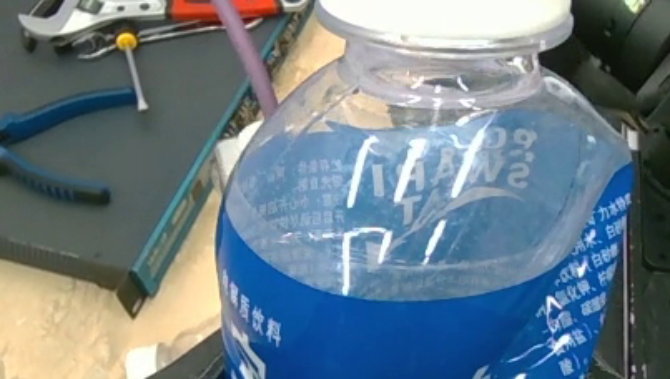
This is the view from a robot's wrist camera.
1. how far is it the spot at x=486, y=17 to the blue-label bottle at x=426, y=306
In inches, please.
Roughly 1.3 inches.
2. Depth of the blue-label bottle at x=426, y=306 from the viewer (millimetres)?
Roughly 79 millimetres.
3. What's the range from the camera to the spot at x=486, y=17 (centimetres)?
Roughly 8.0 centimetres.
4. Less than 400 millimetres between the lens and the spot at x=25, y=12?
Nope.
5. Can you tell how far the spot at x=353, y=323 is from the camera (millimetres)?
Roughly 80 millimetres.
